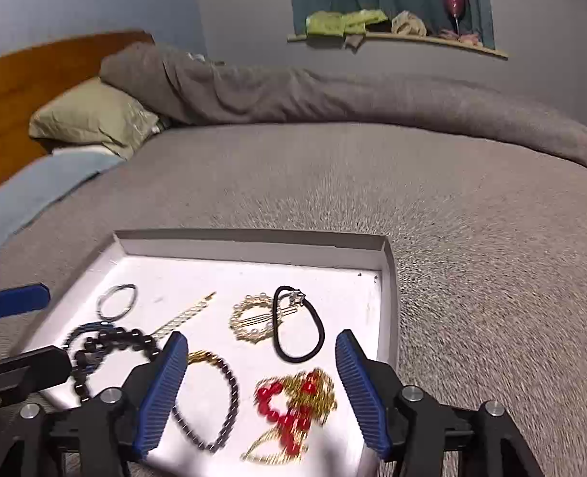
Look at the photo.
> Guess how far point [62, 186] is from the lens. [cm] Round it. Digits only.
55
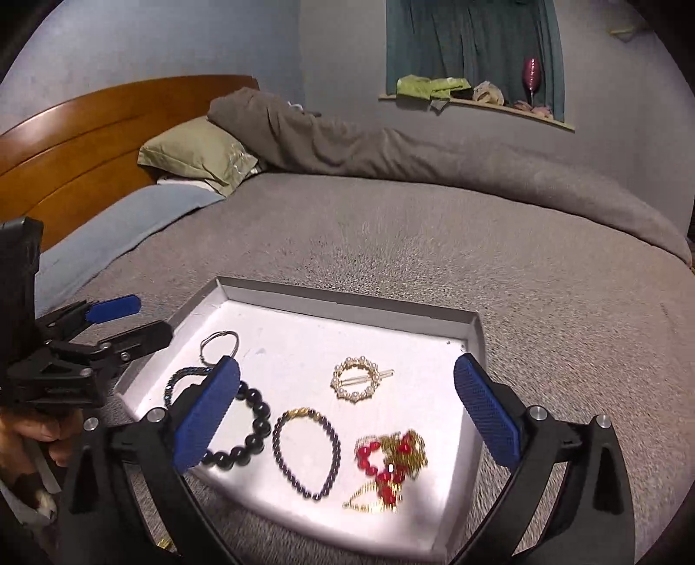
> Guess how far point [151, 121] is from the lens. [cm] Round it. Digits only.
73
